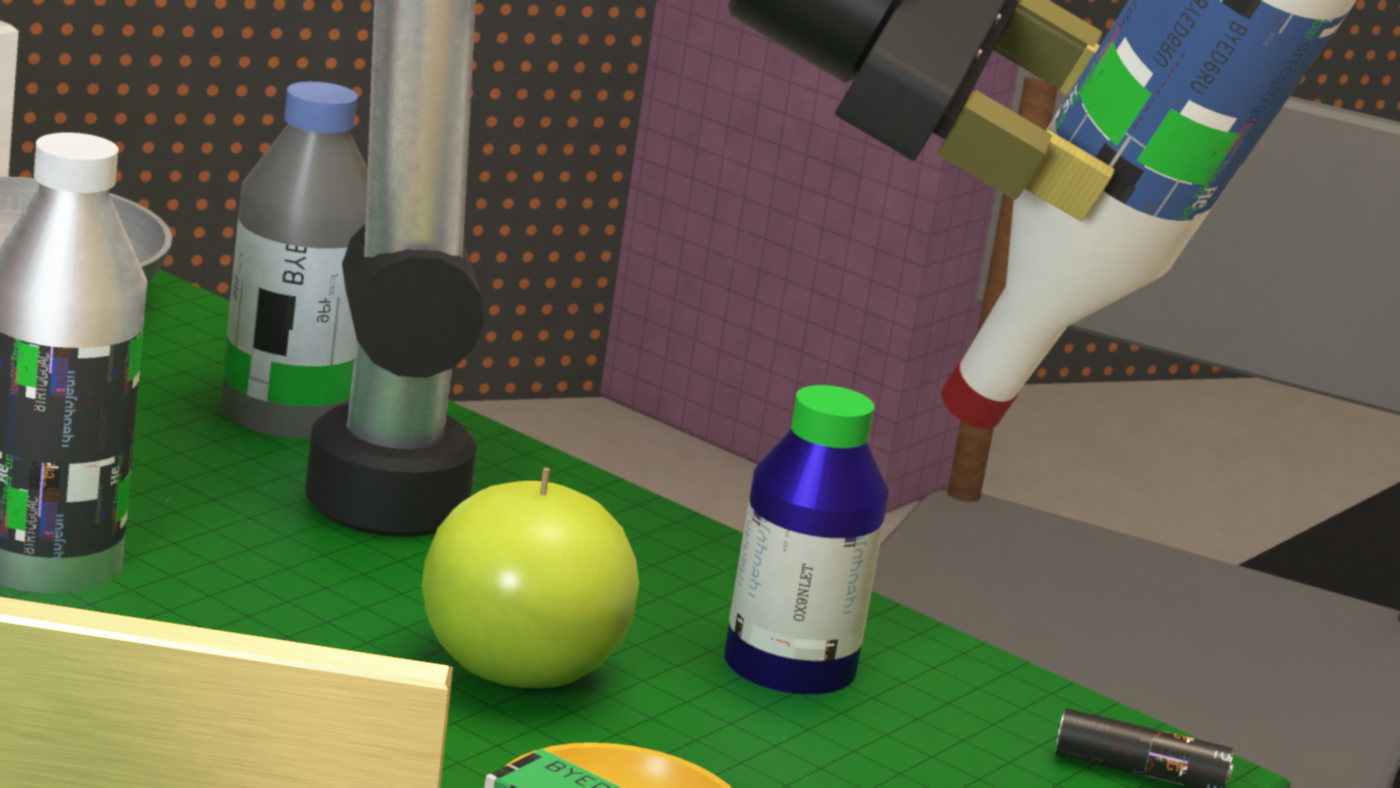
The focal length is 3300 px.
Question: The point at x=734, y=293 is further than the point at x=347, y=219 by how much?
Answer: 2.49 metres

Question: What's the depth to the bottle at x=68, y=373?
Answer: 1.23 metres

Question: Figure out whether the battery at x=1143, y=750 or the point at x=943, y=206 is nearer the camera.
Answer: the battery at x=1143, y=750

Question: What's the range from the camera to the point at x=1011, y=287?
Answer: 1.42 metres

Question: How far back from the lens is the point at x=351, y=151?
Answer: 1.41 metres

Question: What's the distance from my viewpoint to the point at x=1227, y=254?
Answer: 2.59 metres

